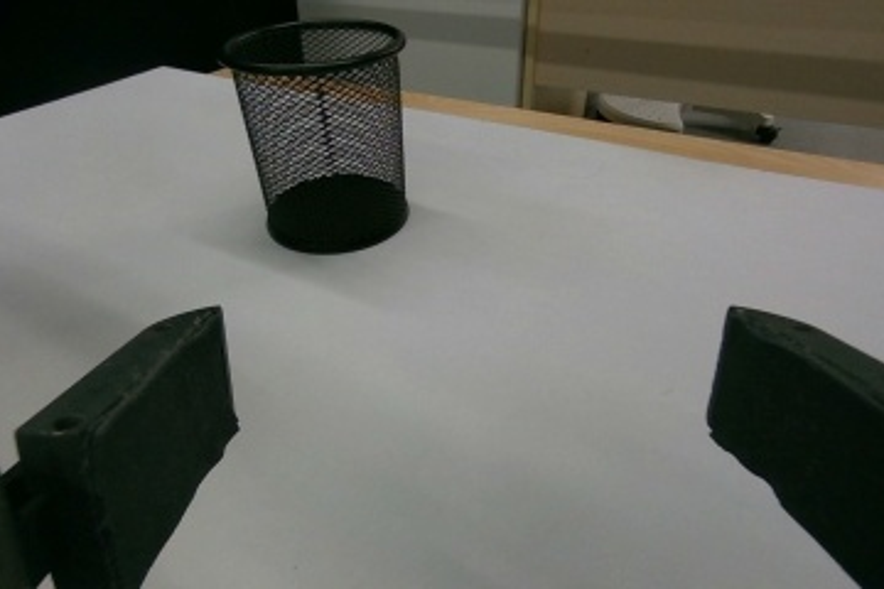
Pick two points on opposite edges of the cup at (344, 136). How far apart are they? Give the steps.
True size: about 7.5 cm
Opposite edges: (250, 138), (402, 136)
Size in pixels = sqrt((402 - 250)^2 + (138 - 136)^2) = 152 px
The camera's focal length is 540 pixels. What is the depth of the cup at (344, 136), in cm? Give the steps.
Depth = focal length * true size / size in pixels = 540 * 7.5 / 152 = 26.6 cm
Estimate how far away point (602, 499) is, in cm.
16.8
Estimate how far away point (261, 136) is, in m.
0.25
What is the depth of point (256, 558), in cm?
15.7
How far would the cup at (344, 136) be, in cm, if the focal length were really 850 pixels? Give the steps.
Depth = focal length * true size / size in pixels = 850 * 7.5 / 152 = 41.9 cm
